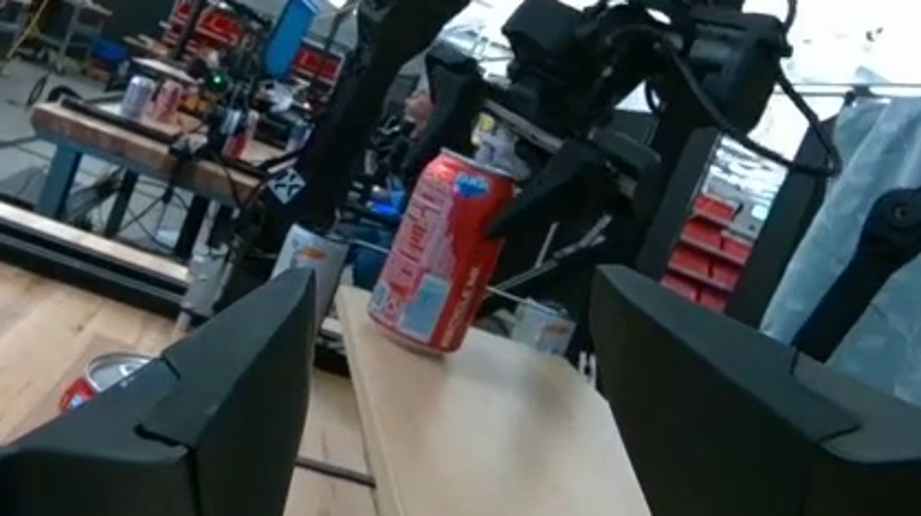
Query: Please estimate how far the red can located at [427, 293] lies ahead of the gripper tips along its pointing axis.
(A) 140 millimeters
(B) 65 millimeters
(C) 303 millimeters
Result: C
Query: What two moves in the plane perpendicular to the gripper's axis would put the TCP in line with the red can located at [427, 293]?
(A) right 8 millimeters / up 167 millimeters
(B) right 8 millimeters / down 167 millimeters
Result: B
